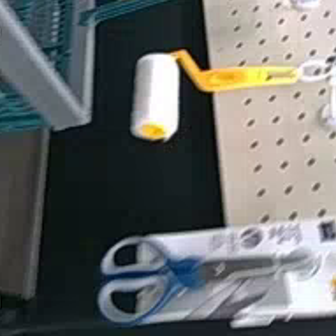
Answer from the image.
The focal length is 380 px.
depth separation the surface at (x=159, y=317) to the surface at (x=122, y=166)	23.0 cm
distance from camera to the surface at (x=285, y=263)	31.4 cm
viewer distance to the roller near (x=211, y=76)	37.1 cm
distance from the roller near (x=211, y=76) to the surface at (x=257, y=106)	10.5 cm
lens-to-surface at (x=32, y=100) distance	30.0 cm
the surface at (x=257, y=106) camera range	45.3 cm
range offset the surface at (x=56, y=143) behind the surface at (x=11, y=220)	10.4 cm
